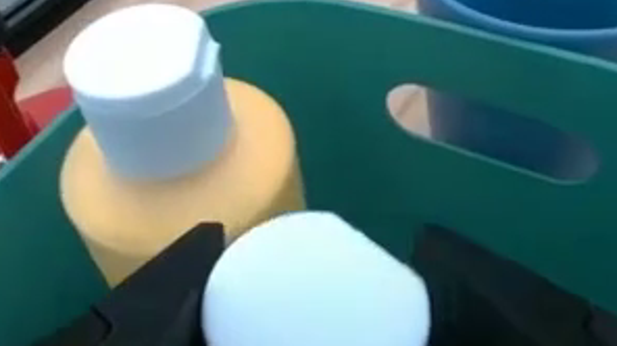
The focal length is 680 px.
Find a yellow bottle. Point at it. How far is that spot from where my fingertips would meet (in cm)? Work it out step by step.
Where the fingertips would meet: at (324, 259), depth ≈ 11.0 cm
Yellow bottle: at (167, 157), depth ≈ 12.1 cm
Ahead = object depth - fingertip depth = 12.1 - 11.0 = 1.1 cm
Right of the fingertips ≈ -2.7 cm
Down from the fingertips ≈ -1.6 cm
Straight-line distance = √(ahead² + right² + down²) = √(1.1² + (-2.7)² + (-1.6)²) = 3.3 cm
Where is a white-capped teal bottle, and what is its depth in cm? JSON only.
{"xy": [313, 334], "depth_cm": 8.1}
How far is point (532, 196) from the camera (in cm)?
19.4
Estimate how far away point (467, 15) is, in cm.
17.9
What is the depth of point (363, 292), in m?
0.08
